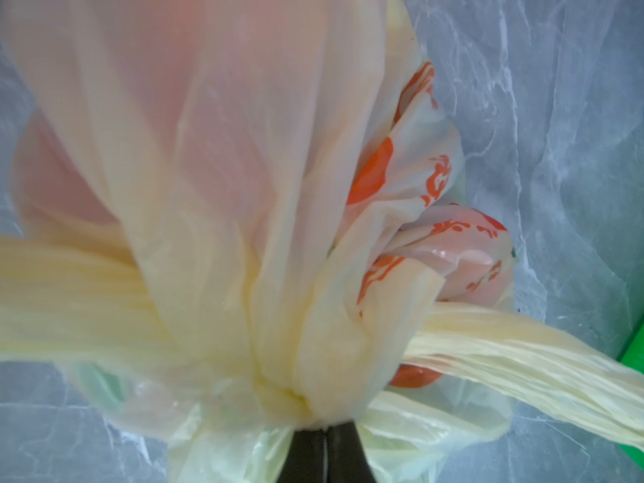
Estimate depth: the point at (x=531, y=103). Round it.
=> 21 cm
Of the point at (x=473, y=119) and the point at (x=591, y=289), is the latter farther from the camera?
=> yes
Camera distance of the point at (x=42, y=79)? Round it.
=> 14 cm
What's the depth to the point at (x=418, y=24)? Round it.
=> 17 cm
